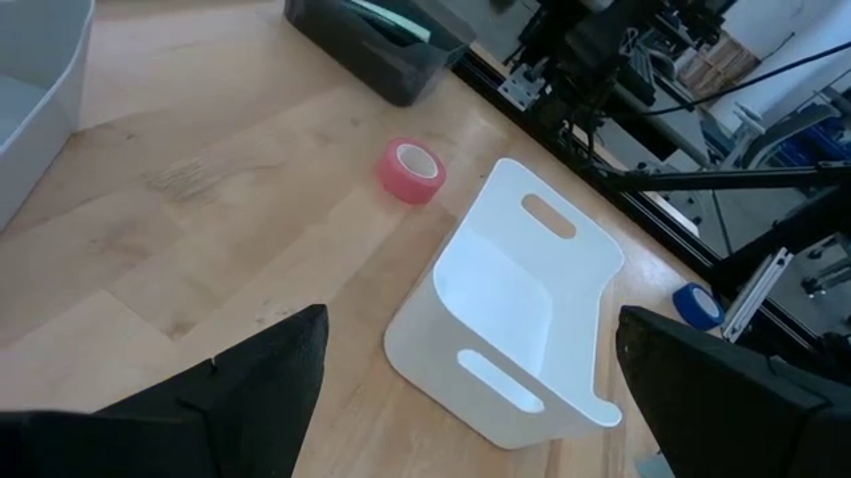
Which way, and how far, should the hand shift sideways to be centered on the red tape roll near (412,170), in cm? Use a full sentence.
Centering the tool tip on the red tape roll near (412,170) calls for a sideways translation of 2.6 cm to the left.
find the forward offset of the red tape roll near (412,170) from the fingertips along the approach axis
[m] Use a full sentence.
In the gripper's forward direction, the gap from the tips to the red tape roll near (412,170) measures 0.306 m.
